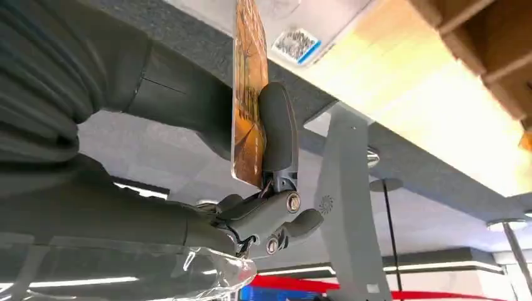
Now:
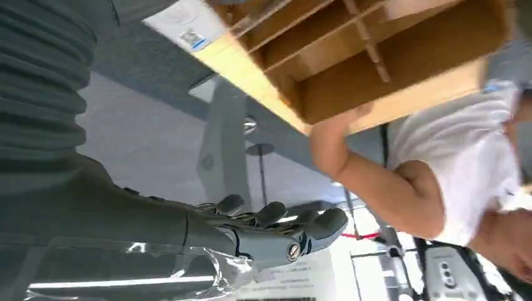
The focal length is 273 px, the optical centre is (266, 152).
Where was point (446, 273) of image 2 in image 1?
out of view
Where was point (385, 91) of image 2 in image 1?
out of view
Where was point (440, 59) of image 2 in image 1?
out of view
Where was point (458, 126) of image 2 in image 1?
out of view
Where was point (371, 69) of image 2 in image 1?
out of view
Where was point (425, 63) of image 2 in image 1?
out of view
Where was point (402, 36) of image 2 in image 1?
out of view
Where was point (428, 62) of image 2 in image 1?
out of view
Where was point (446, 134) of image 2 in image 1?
out of view
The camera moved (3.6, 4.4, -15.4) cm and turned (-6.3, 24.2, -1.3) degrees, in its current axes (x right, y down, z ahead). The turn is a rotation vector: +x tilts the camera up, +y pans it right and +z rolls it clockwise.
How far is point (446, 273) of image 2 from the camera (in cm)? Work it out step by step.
Match in image 1: out of view, so can't triangulate
Estimated depth ≈ 156.2 cm
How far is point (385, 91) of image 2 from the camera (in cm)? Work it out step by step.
Match in image 1: out of view, so can't triangulate
Estimated depth ≈ 27.0 cm
